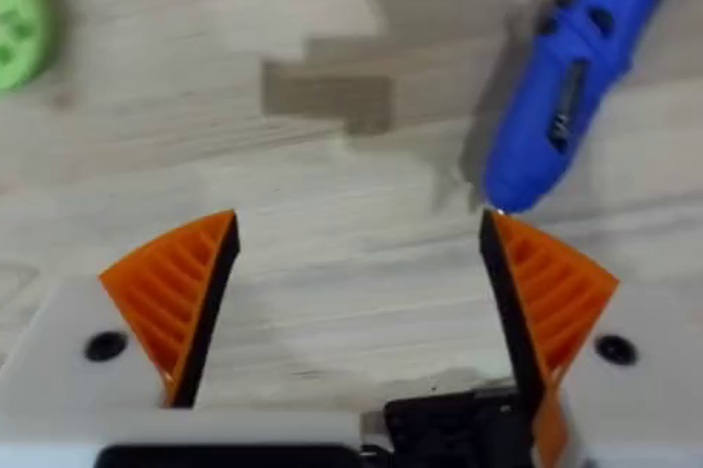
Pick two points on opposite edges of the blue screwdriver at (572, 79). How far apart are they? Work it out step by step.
Real size ≈ 4.4 cm
Opposite edges: (530, 59), (603, 94)
Apparent size = √((603 − 530)² + (94 − 59)²) = 81 px
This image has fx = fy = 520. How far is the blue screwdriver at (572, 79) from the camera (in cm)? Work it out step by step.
Distance from the camera = focal length × real size / apparent size = 520 × 4.4 / 81 = 28.2 cm
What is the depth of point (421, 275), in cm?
38.4
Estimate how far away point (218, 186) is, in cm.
35.4
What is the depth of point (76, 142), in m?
0.342
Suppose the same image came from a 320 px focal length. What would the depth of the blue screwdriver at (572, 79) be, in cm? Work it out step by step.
Distance from the camera = focal length × real size / apparent size = 320 × 4.4 / 81 = 17.4 cm
